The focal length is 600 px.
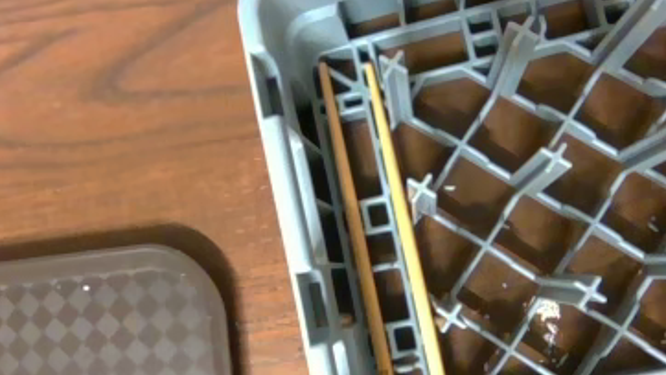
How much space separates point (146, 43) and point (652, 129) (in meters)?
0.291

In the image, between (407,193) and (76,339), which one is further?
(76,339)

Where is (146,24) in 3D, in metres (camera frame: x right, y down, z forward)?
(-0.117, -0.101, 0.375)

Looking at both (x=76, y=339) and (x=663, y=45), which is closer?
(x=663, y=45)

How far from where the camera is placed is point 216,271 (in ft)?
1.134

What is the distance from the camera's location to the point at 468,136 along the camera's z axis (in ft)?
1.026

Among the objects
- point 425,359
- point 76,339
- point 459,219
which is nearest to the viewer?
point 425,359

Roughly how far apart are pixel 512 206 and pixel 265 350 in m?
0.156

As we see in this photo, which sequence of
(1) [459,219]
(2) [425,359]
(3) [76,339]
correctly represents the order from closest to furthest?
1. (2) [425,359]
2. (1) [459,219]
3. (3) [76,339]

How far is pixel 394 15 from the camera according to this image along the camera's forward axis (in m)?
0.331

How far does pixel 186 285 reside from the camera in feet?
1.129

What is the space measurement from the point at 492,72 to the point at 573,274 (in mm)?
113

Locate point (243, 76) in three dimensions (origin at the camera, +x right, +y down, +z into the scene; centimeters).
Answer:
(-5.4, -6.6, 36.1)

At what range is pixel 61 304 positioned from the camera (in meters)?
0.356

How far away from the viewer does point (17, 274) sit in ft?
1.187

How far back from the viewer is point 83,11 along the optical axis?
38.4 cm

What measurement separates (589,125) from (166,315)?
0.842ft

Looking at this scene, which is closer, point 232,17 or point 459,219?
point 459,219

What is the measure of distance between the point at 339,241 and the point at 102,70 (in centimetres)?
19.1

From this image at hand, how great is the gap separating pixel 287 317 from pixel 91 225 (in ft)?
0.447

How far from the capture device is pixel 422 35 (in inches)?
13.11

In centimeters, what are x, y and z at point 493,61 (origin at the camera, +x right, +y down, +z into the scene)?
(8.1, -6.3, 31.2)

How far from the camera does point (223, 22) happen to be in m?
0.367
